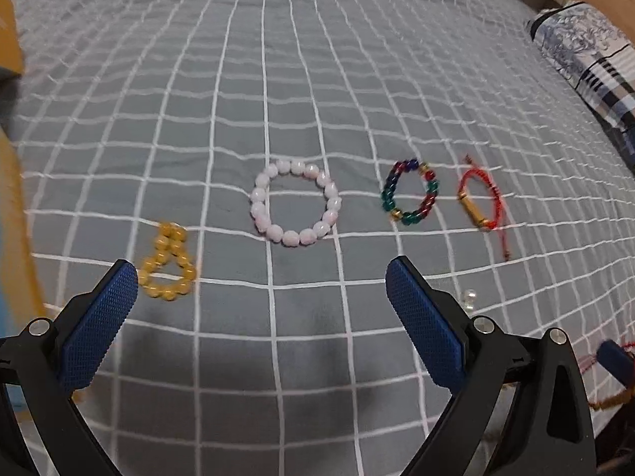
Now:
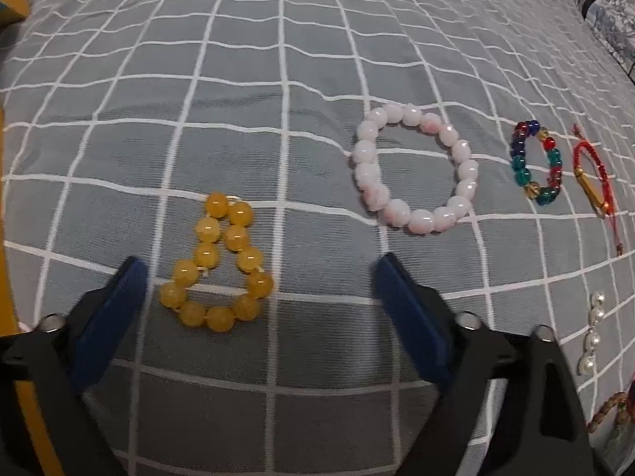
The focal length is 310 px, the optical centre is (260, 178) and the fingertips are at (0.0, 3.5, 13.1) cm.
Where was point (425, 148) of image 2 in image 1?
[305, 189]
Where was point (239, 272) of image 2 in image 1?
[178, 266]
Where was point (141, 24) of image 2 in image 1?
[116, 96]
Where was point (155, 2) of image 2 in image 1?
[126, 75]
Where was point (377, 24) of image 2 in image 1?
[292, 90]
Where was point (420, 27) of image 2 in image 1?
[329, 88]
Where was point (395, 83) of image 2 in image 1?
[293, 141]
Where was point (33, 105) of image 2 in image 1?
[43, 160]
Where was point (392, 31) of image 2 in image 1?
[302, 96]
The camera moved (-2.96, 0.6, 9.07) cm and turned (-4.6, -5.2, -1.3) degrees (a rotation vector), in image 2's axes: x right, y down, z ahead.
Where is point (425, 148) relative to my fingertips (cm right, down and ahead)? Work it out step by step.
In image 1: (305, 189)
Lens distortion: too large to triangulate
Depth by eye ≈ 14.5 cm
Right of the camera ≈ 8.6 cm
Down from the camera ≈ -1.6 cm
Offset = (right, down, depth) - fingertips = (8.6, -1.6, 14.5) - (0.0, 3.5, 13.1) = (8.6, -5.1, 1.4) cm
Would closing now pinch that exact spot? no
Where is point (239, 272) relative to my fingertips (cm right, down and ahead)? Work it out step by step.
In image 1: (178, 266)
Lens distortion: too large to triangulate
Depth by eye ≈ 11.1 cm
Right of the camera = (x - centre x) * depth / focal length = (239 - 260) * 11.1 / 310 = -0.8 cm
Down from the camera = (y - centre y) * depth / focal length = (272 - 178) * 11.1 / 310 = 3.4 cm
Offset = (right, down, depth) - fingertips = (-0.8, 3.4, 11.1) - (0.0, 3.5, 13.1) = (-0.8, -0.1, -2.0) cm
Would closing now pinch that exact spot? yes
